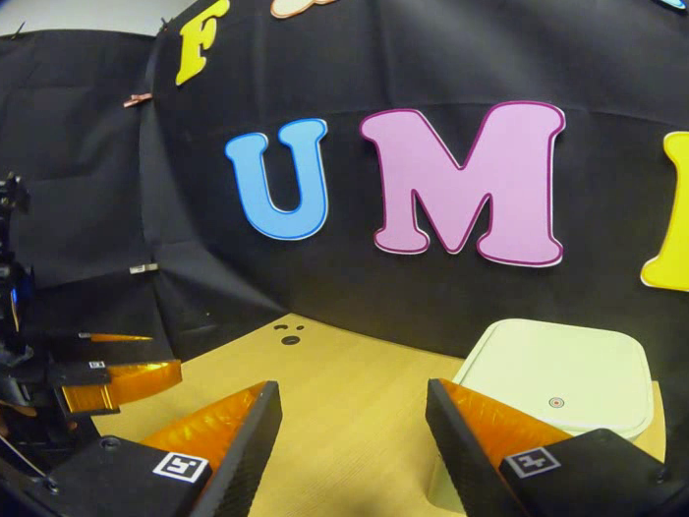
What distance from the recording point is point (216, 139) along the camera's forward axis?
2.161ft

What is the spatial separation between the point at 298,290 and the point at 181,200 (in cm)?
44.7

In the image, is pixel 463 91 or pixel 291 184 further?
pixel 291 184

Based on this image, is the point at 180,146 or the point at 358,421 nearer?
the point at 358,421

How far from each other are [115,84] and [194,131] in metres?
0.330

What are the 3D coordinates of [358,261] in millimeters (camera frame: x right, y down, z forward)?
(27, 8, 618)

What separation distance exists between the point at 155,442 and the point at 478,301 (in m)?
0.534

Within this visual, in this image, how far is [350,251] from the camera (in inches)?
24.22

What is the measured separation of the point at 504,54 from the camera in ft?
1.024

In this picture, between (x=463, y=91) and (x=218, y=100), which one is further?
(x=218, y=100)

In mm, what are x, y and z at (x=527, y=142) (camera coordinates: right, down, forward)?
(253, -183, 355)

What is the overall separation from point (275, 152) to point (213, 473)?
620 millimetres

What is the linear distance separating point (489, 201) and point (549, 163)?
115 millimetres

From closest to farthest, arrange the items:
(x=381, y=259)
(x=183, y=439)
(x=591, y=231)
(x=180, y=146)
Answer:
(x=183, y=439)
(x=591, y=231)
(x=381, y=259)
(x=180, y=146)

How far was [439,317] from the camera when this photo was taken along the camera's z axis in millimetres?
584

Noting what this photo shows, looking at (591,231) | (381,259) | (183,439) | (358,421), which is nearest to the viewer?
(183,439)

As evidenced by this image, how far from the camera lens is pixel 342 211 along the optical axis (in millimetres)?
581

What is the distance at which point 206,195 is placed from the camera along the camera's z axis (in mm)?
755

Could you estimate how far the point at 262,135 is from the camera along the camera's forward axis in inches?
23.04

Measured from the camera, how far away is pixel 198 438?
3.32 inches

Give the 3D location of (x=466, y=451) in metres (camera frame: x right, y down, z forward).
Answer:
(0.040, 0.074, 0.081)

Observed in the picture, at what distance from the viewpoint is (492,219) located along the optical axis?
43.5 centimetres

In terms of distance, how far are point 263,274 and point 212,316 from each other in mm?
273
